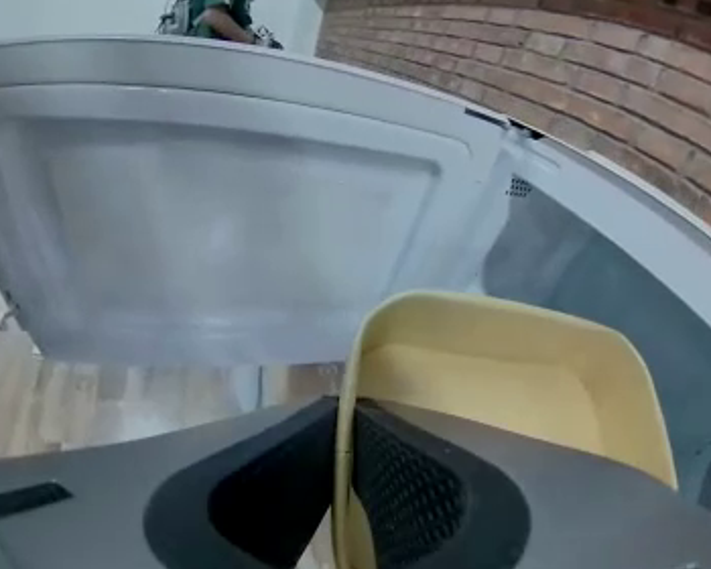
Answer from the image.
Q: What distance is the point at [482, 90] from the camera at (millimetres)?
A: 757 millimetres
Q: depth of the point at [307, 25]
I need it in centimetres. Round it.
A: 188 centimetres
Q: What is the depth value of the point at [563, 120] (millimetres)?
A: 566 millimetres
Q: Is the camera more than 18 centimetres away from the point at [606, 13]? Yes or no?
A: Yes
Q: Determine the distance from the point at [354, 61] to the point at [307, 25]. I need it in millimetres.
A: 945 millimetres
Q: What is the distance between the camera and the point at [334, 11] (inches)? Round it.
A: 66 inches
